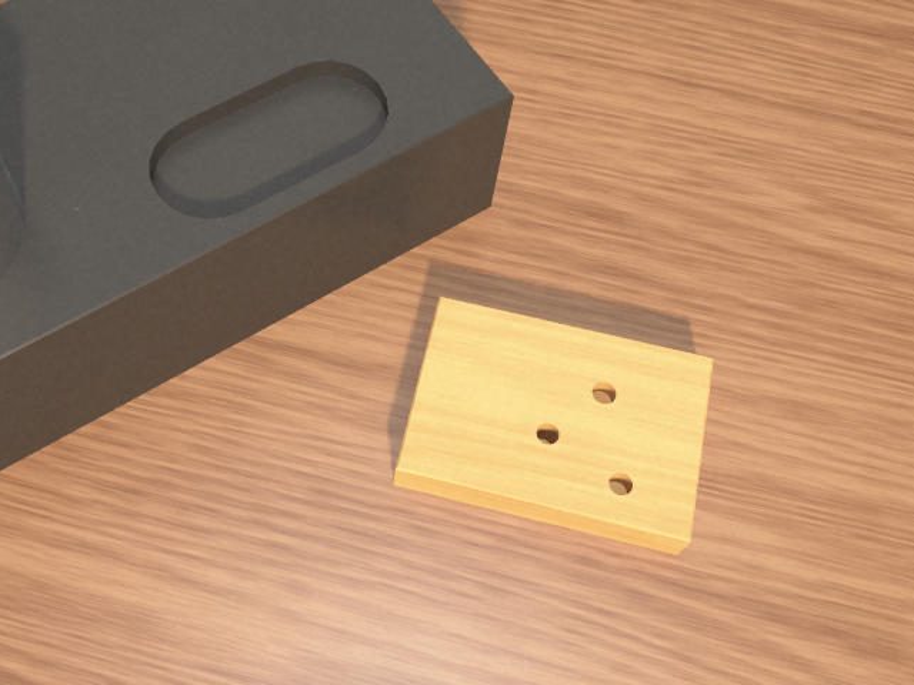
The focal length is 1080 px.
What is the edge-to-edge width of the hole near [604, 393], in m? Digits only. 0.006
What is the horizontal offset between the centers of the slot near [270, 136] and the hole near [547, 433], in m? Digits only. 0.088
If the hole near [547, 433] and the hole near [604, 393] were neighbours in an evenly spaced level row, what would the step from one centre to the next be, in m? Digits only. 0.018
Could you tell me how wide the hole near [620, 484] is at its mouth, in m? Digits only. 0.005
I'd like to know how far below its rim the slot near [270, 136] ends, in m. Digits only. 0.005
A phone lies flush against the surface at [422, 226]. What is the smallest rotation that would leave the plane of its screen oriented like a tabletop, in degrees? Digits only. 90
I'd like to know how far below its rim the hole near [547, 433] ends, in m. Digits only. 0.010
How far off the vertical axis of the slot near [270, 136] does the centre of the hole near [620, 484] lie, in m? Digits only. 0.108
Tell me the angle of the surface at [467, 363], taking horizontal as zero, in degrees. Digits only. 0
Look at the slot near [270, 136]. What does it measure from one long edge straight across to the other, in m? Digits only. 0.029
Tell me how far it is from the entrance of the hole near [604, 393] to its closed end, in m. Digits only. 0.005
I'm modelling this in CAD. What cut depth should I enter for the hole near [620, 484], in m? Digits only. 0.006
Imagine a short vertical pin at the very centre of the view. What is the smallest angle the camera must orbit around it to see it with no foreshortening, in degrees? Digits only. 63
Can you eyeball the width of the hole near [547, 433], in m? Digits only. 0.005
